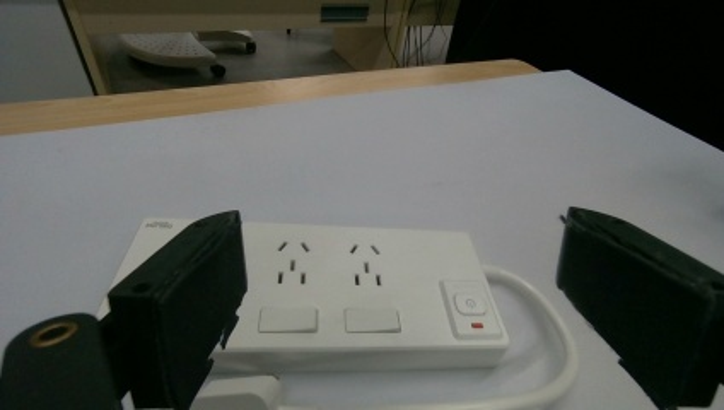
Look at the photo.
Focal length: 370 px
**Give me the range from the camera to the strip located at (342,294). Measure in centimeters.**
20.8 centimeters

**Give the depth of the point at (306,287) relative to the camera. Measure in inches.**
8.2 inches

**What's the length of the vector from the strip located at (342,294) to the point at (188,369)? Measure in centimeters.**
14.3 centimeters

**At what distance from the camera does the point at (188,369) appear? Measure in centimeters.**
6.8 centimeters

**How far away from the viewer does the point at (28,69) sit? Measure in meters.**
1.070 meters

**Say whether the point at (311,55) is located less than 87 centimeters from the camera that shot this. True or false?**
False

